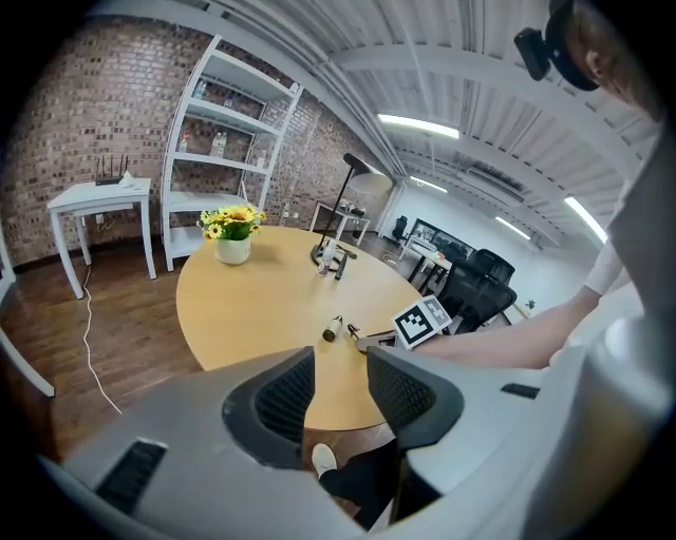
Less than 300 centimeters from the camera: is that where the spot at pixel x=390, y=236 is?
no

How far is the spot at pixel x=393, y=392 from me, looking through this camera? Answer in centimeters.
7.2 centimeters

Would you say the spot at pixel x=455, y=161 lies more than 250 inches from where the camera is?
no

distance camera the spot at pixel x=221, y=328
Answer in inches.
10.6 inches

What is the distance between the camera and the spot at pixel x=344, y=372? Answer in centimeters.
29.7 centimeters

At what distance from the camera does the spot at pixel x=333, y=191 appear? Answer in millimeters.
3361 millimeters

